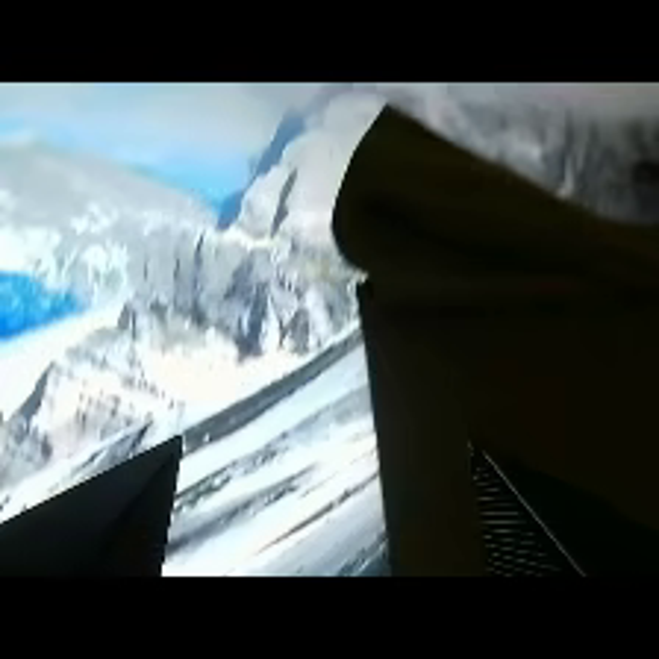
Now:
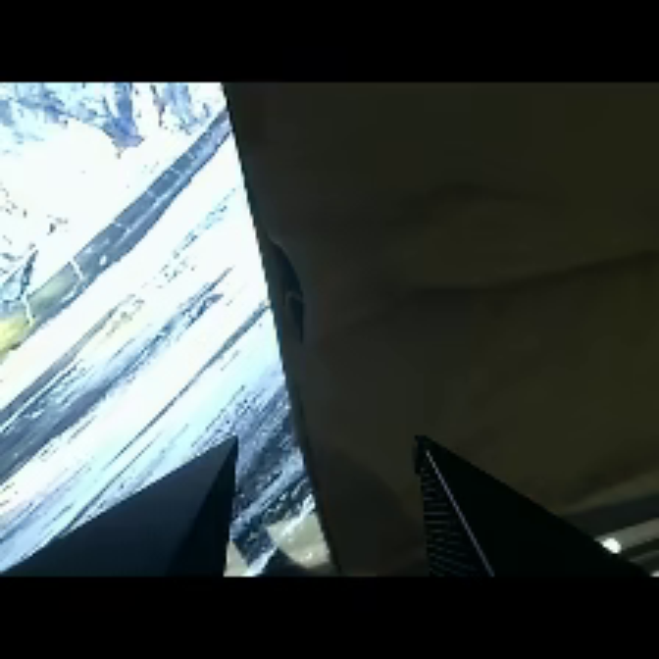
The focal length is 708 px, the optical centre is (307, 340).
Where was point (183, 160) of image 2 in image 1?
[290, 376]
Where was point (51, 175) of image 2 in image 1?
[182, 364]
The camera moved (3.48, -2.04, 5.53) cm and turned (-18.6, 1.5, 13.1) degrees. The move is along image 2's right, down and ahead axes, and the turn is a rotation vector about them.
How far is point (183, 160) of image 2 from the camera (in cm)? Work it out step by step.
In image 1: (290, 376)
Lens distortion: small
With the camera's turn undone = (290, 376) rotated by (18.6, -1.5, -13.1) degrees = (252, 148)
Parallax in x = 252 - 183 = 69 px
Pixels from centre = 252 - 307 = -55 px
Depth = (focal length · move right - pixels from centre · move ahead) / parallax = (708 · 3.48 - (-55) · 5.53) / 69 = (2463.84 - (-304.15)) / 69 = 2767.99 / 69 = 40.1 cm
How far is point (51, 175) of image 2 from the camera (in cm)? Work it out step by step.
In image 1: (182, 364)
Lens distortion: small
With the camera's turn undone = (182, 364) rotated by (18.6, -1.5, -13.1) degrees = (140, 162)
Parallax in x = 140 - 51 = 89 px
Pixels from centre = 140 - 307 = -167 px
Depth = (focal length · move right - pixels from centre · move ahead) / parallax = (708 · 3.48 - (-167) · 5.53) / 89 = (2463.84 - (-923.51)) / 89 = 3387.35 / 89 = 38.1 cm
